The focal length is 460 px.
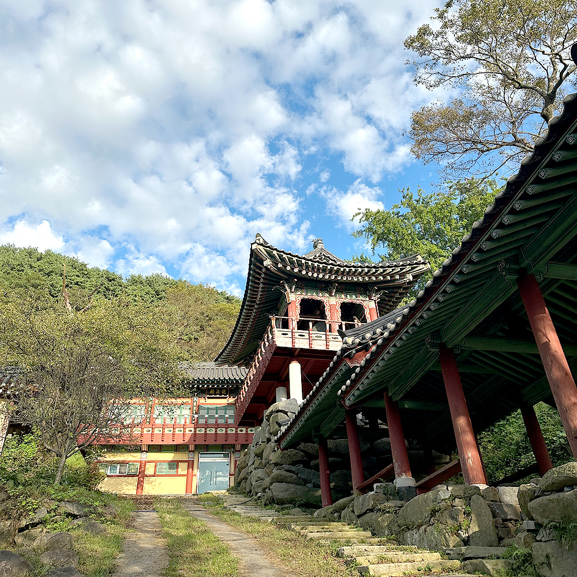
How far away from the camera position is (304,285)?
21078 mm

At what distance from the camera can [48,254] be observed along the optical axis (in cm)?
5241

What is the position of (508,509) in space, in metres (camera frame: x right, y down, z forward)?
(2.81, 2.82, 5.82)

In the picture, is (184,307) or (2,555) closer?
(2,555)

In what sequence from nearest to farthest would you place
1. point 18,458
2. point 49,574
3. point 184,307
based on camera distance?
point 49,574
point 18,458
point 184,307

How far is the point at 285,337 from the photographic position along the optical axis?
61.8ft

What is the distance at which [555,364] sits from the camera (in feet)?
17.3

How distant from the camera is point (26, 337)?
1560cm

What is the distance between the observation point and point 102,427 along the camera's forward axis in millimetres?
13117

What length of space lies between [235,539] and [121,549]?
221cm

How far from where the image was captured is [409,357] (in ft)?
27.2

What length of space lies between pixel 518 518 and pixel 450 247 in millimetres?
26427

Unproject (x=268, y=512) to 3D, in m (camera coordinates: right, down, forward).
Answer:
(-0.60, 6.58, 13.43)

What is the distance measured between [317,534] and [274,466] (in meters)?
7.06

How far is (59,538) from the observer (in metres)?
7.73

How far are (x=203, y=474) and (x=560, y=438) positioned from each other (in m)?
20.6

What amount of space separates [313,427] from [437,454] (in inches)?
130

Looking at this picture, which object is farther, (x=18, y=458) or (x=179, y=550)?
(x=18, y=458)

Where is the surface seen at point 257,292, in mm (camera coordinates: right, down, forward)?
(-1440, 175, 21281)

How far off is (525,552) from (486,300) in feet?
10.1

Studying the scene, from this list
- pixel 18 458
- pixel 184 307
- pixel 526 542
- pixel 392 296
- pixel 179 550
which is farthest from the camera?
pixel 184 307

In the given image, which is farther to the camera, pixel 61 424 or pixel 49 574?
pixel 61 424

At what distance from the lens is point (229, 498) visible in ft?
60.5
